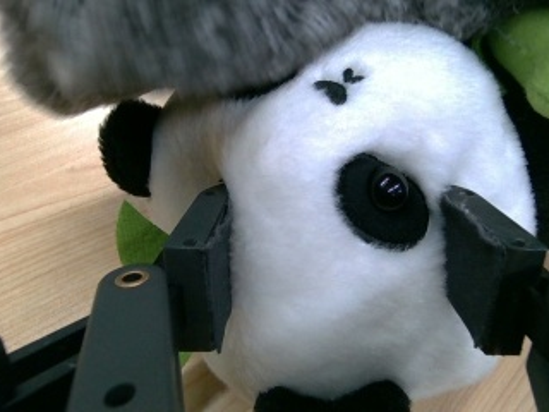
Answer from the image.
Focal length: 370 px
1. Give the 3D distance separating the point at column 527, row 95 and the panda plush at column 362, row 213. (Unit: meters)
0.055 m
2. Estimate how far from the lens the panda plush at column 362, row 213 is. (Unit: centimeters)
7.8 cm
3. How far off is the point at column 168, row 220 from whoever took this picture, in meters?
0.116 m
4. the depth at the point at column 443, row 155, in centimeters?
8.0 cm
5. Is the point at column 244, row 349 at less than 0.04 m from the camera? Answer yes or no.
no
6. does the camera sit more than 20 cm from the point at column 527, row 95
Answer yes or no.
no
